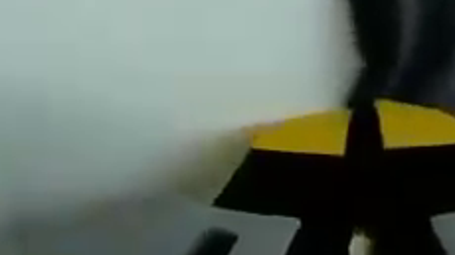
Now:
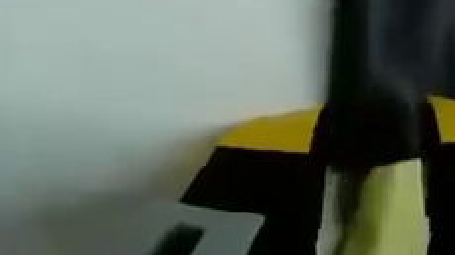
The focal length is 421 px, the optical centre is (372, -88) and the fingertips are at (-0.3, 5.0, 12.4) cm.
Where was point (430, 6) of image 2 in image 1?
[448, 34]
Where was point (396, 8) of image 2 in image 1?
[414, 32]
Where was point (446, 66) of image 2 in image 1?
out of view
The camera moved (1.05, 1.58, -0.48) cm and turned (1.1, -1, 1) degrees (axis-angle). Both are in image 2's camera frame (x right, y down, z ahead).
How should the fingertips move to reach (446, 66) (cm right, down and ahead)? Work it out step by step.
Match in image 1: out of view, so can't triangulate
Estimated depth ≈ 15.9 cm
Right of the camera ≈ 3.0 cm
Down from the camera ≈ 6.2 cm
Offset = (right, down, depth) − fingertips = (3.0, 6.2, 15.9) − (-0.3, 5.0, 12.4) = (3.3, 1.2, 3.5) cm
Between the fingers? no
